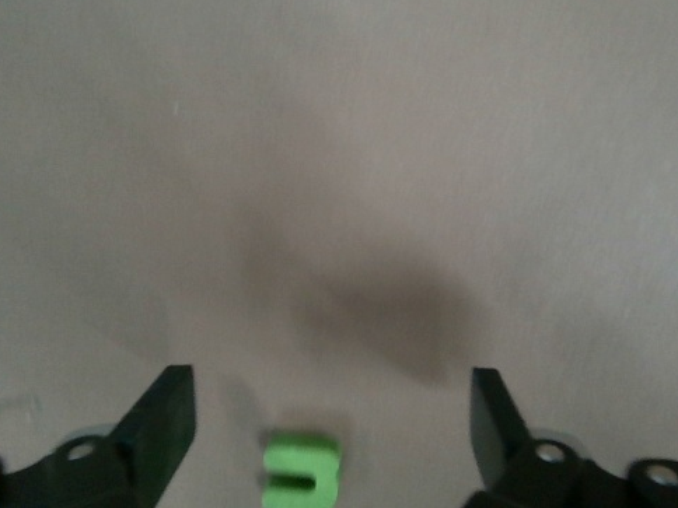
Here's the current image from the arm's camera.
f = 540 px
Point to the small green letter, then give the depth in millimeters.
Answer: (300, 476), 169 millimetres
